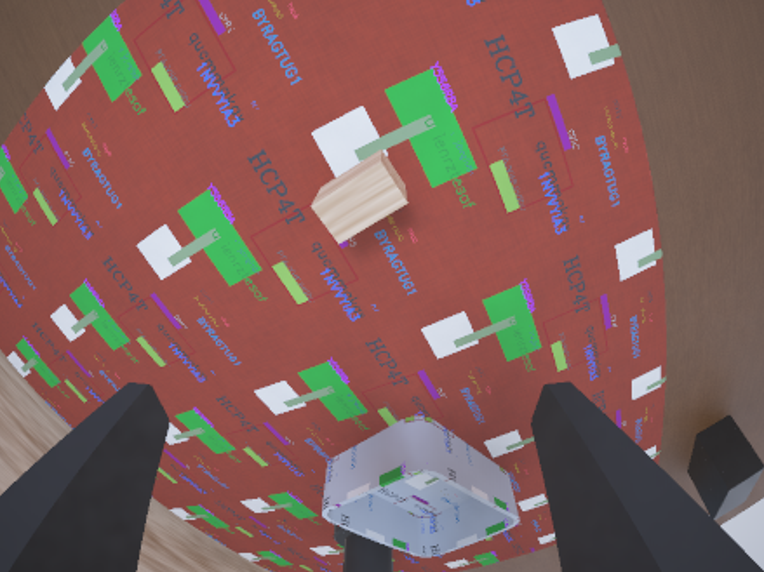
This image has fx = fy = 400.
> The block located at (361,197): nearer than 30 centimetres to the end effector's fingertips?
Yes
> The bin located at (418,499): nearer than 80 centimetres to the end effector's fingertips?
Yes
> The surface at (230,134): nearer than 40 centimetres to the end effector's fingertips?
Yes
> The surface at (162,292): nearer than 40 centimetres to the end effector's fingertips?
Yes
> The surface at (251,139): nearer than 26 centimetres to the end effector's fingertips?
Yes
